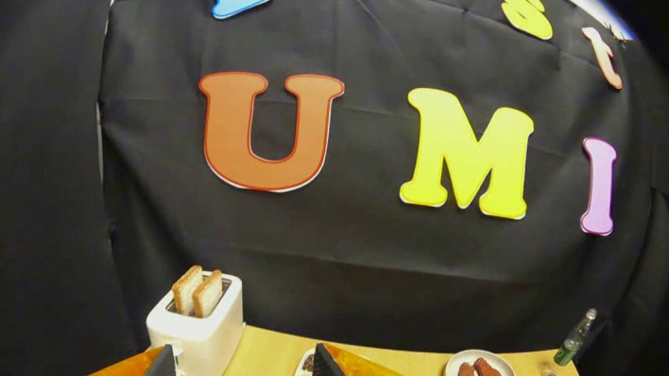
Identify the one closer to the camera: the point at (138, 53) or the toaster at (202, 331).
toaster at (202, 331)
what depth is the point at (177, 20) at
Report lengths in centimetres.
55.5
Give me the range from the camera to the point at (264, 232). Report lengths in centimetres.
61.7
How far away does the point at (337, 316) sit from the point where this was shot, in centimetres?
64.4
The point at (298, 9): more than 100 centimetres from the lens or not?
no
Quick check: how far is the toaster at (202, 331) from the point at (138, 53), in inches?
27.3
